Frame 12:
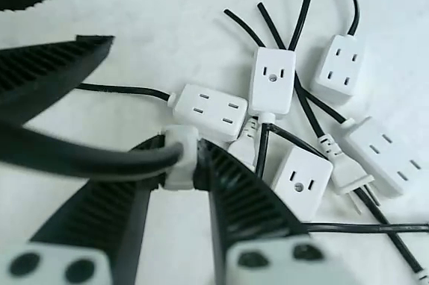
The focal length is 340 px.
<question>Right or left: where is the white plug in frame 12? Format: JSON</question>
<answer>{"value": "right"}</answer>
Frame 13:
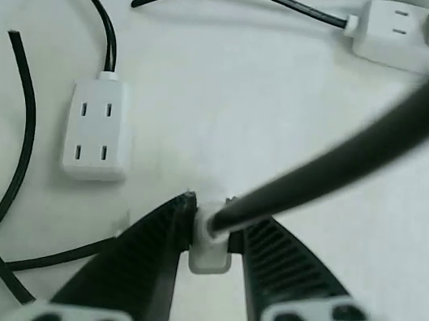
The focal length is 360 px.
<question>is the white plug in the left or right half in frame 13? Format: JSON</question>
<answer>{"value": "left"}</answer>
